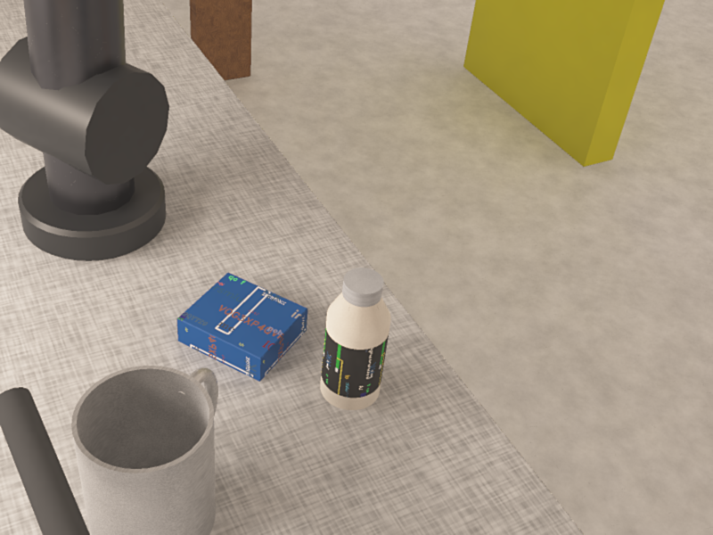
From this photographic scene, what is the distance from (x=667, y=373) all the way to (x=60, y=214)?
1392 millimetres

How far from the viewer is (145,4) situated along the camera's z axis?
125.1 centimetres

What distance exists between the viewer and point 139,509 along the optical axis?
54.4 centimetres

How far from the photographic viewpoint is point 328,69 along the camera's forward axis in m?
2.703

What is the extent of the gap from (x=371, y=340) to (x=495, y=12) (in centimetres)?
211.7

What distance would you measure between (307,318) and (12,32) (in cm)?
64.8

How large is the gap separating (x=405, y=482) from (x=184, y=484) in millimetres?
186

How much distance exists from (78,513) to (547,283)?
1.646m

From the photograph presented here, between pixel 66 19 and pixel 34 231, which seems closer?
pixel 66 19

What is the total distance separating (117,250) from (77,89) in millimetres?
158

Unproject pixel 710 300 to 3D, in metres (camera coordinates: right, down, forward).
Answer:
(0.812, 0.077, 2.019)

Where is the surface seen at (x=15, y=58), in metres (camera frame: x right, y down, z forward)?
(-0.294, -0.180, 0.759)

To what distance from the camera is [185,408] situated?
60.2 centimetres

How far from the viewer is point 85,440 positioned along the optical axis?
57.4cm

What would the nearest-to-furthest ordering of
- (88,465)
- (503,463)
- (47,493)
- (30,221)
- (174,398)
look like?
(47,493) → (88,465) → (174,398) → (503,463) → (30,221)

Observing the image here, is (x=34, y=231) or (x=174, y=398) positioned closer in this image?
(x=174, y=398)

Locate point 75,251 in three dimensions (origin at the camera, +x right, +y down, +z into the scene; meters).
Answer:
(-0.258, -0.015, 0.808)

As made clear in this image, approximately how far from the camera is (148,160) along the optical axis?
81.0 cm

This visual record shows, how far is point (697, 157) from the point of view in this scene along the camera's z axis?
2.506 metres

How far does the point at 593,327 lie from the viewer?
1.912 metres

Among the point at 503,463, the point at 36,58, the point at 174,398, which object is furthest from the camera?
the point at 36,58

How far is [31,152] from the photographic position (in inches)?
37.26
